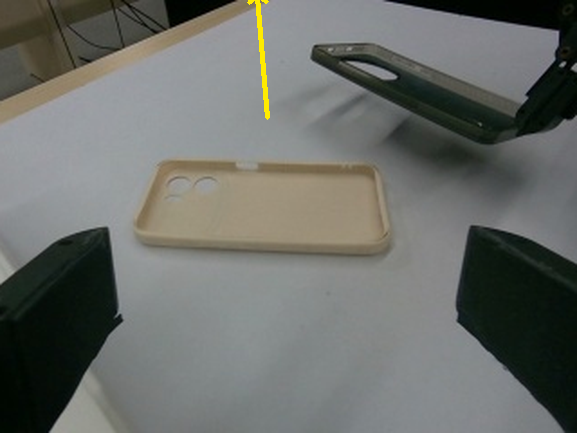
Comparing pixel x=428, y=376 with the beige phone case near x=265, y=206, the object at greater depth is the beige phone case near x=265, y=206.
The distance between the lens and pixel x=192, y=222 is twenty-seven centimetres.
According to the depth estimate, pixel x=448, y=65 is forty-two centimetres from the camera.
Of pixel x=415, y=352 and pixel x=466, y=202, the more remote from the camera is pixel x=466, y=202.
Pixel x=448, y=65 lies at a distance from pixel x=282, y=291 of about thirty-three centimetres.
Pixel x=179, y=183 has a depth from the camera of thirty centimetres.
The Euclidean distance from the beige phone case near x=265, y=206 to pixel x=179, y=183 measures seven centimetres.
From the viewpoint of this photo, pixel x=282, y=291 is twenty-three centimetres away.
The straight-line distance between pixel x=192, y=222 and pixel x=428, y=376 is seventeen centimetres.
